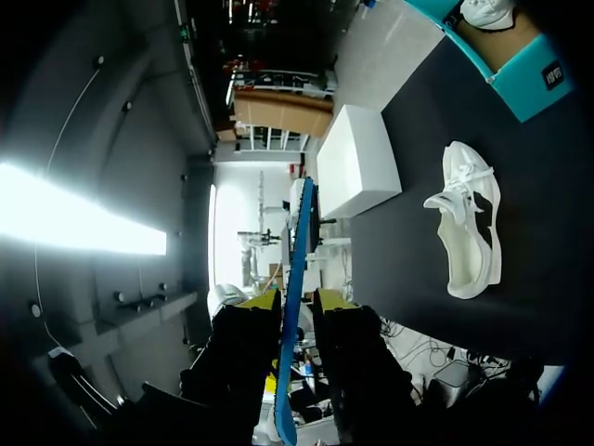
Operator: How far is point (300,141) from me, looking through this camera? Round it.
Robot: The camera is 490cm from point (300,141).
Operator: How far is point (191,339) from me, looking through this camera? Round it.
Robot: The camera is 395cm from point (191,339).
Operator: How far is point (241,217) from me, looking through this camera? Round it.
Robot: The camera is 476cm from point (241,217).
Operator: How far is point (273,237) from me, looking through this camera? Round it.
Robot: The camera is 179cm from point (273,237).
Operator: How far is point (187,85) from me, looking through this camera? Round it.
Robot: The camera is 259cm from point (187,85).
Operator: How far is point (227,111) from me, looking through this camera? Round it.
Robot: The camera is 421cm from point (227,111).
